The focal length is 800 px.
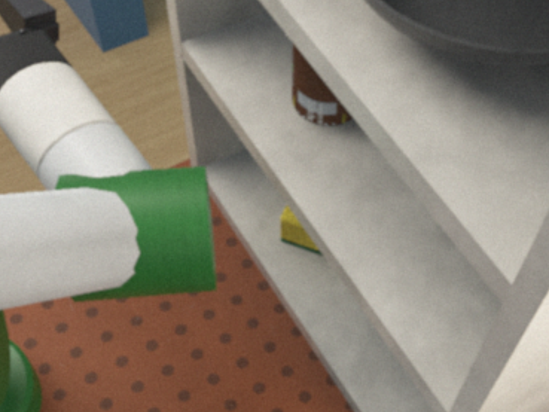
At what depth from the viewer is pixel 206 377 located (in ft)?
2.201

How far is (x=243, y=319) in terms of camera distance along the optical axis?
2.308ft

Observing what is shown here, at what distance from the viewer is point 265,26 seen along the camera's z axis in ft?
2.191

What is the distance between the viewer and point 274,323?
2.298 feet

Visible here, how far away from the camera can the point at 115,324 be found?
27.59 inches

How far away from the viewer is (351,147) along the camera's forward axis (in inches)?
23.36

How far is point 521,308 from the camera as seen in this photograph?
0.343 meters

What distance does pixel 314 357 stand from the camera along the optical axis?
2.232 ft
